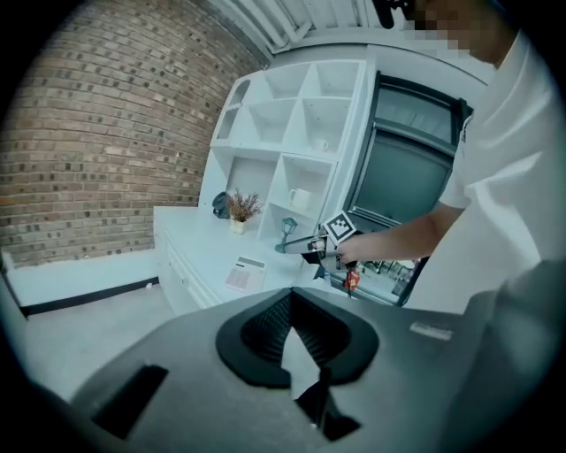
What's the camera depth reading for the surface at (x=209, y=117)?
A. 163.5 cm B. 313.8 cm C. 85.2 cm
C. 85.2 cm
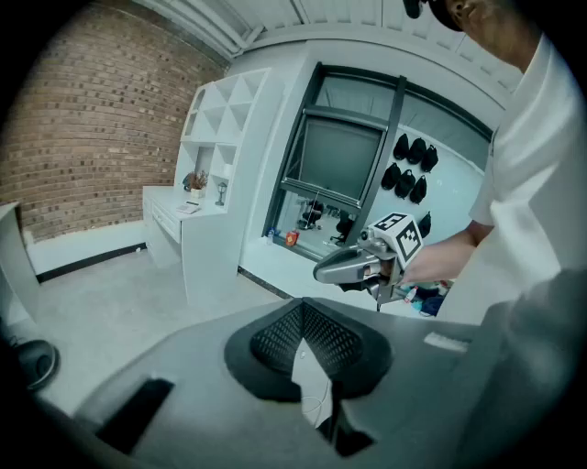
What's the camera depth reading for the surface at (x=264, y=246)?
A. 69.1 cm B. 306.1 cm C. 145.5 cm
C. 145.5 cm
